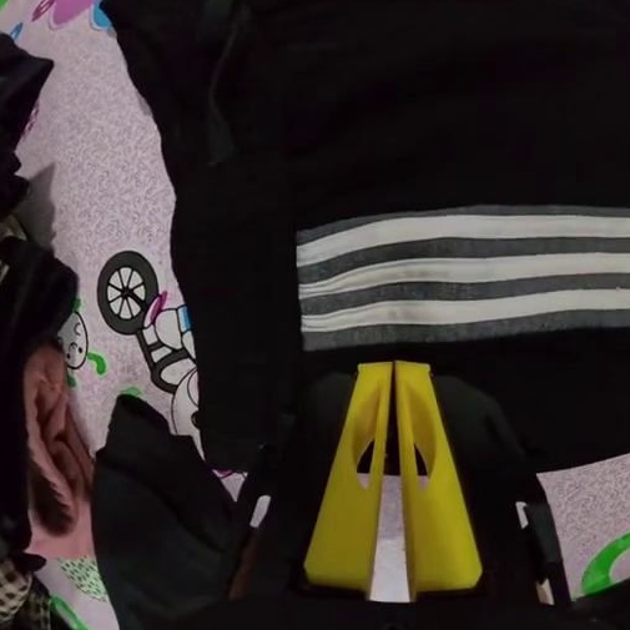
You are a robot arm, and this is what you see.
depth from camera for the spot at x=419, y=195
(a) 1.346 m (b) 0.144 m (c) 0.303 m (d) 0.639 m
b
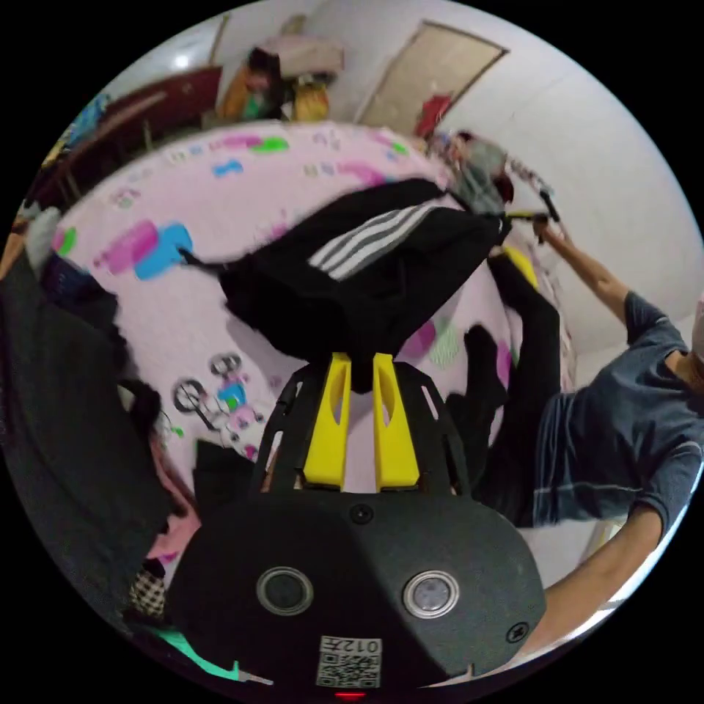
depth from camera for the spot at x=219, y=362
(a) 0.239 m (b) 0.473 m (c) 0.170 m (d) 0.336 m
a
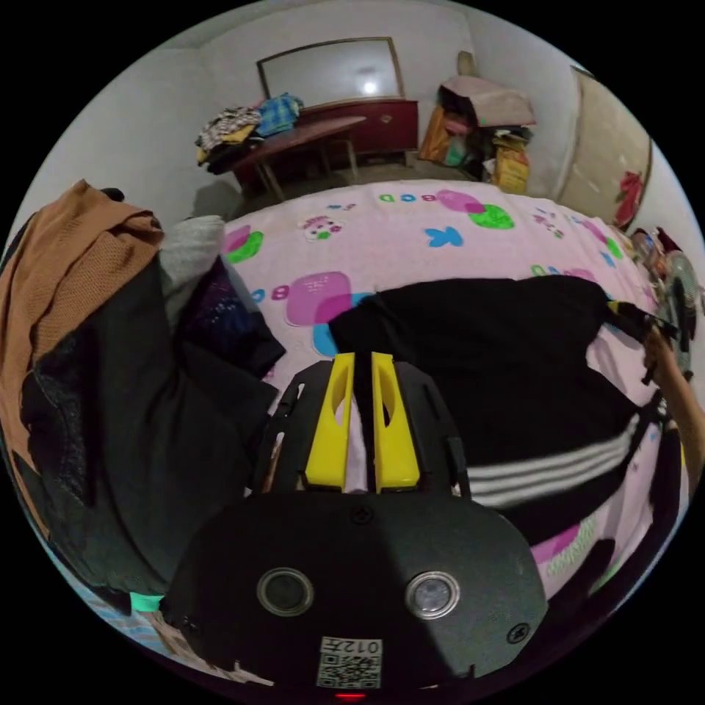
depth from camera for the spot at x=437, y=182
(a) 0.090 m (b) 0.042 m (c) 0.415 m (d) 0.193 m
c
